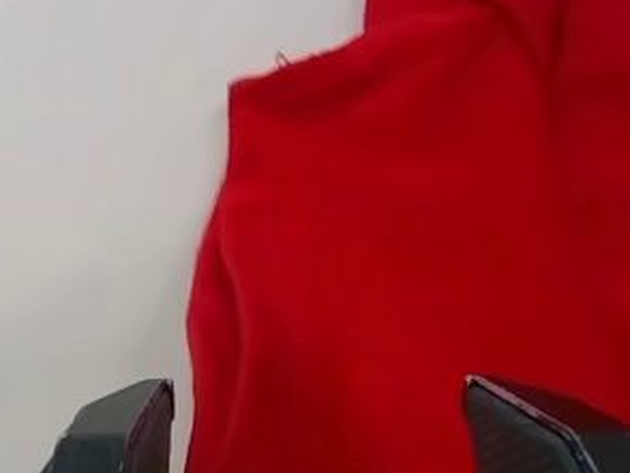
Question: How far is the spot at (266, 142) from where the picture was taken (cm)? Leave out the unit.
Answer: 15.4

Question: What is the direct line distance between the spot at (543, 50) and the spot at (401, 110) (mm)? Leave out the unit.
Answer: 29

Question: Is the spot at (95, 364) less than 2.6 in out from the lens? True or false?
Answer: false

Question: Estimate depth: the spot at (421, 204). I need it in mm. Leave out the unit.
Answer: 153

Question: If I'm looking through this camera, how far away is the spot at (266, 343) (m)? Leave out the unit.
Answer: 0.122

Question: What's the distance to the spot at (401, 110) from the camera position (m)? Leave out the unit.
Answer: 0.160

